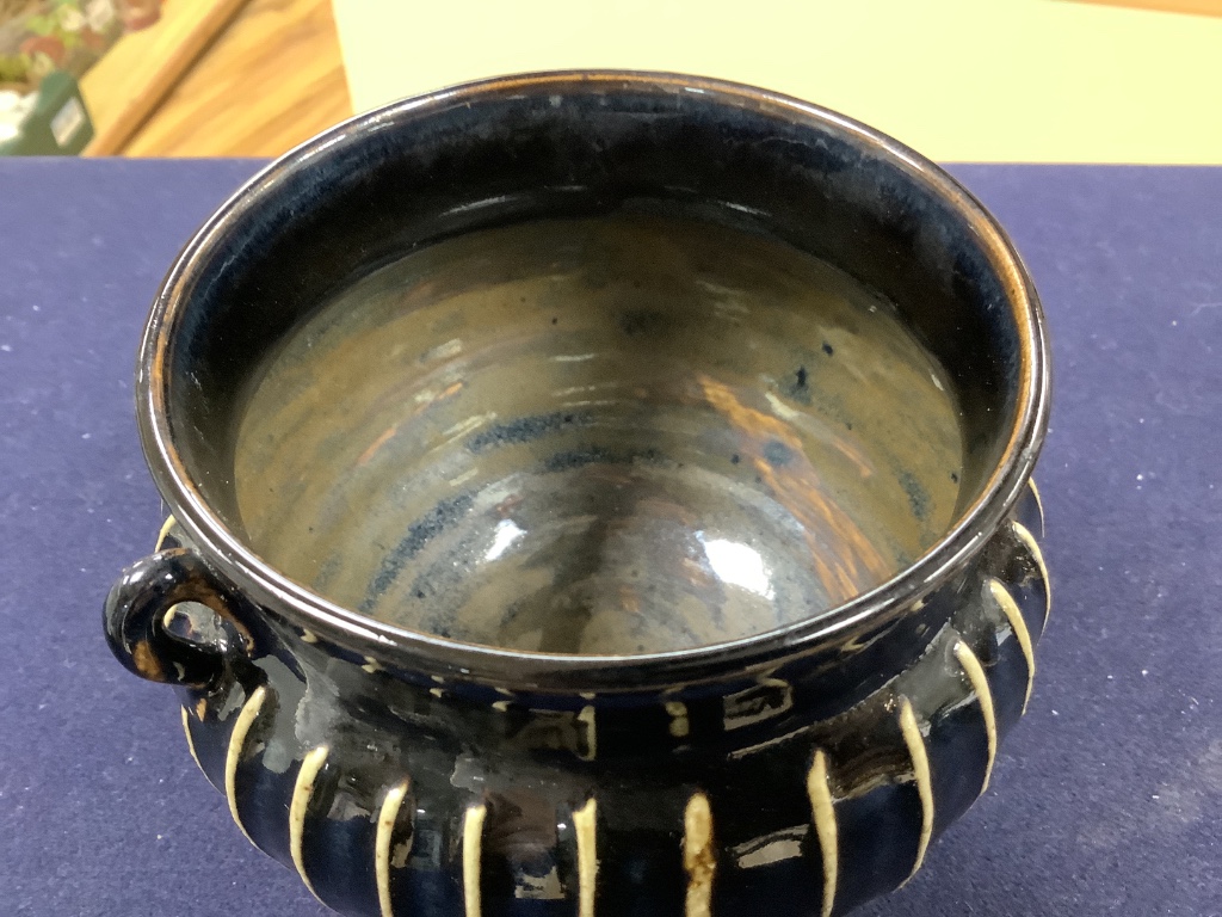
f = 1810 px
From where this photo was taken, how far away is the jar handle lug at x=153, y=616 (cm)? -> 27.0
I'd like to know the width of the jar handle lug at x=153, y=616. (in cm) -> 1.9
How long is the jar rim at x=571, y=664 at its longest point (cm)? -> 12.8
